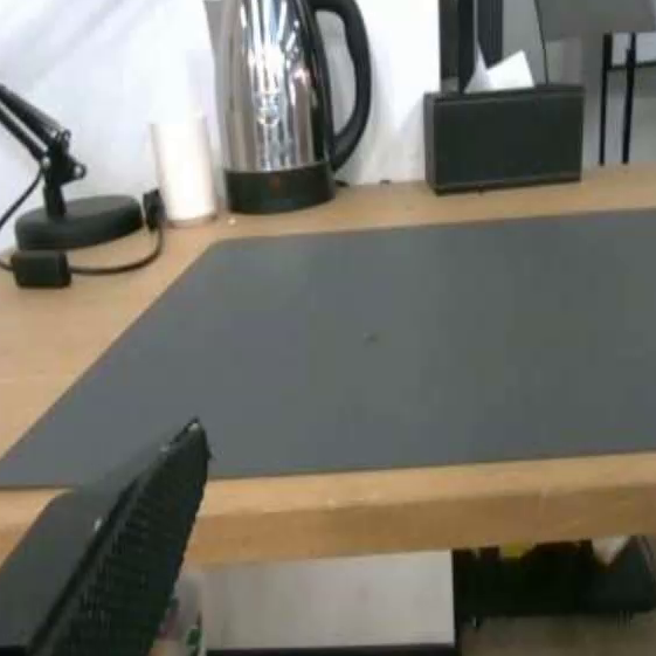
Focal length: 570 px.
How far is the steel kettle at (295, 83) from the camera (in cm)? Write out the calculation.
Actual size ≈ 19.9 cm
Edges: (216, 83), (371, 83)
Apparent size = 371 − 216 = 155 px
Depth = focal length × actual size ÷ apparent size = 570 × 19.9 ÷ 155 = 73.2 cm
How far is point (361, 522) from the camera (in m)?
0.242
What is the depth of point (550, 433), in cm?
27.5
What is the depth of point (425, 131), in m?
0.806
